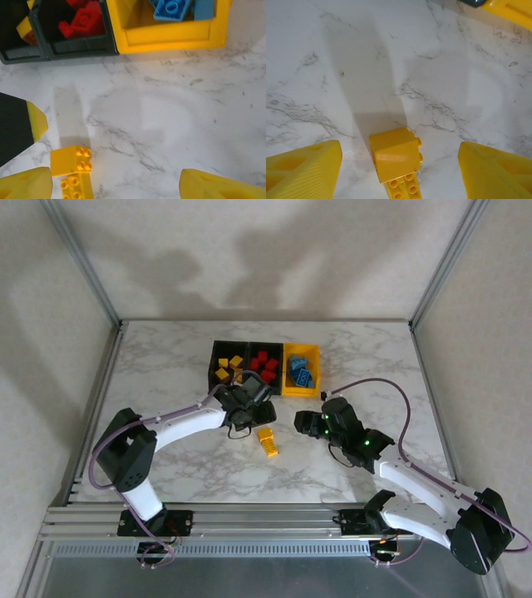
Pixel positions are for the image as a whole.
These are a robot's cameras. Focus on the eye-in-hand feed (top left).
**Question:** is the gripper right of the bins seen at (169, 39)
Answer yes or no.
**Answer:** no

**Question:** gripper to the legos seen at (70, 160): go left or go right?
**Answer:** Pretty sure it's left.

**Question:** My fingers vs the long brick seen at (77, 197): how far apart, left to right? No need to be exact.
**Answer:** About 4 centimeters to the left, I think.

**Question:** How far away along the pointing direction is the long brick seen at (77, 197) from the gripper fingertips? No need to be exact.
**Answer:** Close to 9 centimeters.

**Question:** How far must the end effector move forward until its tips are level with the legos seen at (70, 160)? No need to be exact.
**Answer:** 11 centimeters ahead.

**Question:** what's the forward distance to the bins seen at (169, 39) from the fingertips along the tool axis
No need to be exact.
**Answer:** 15 centimeters.

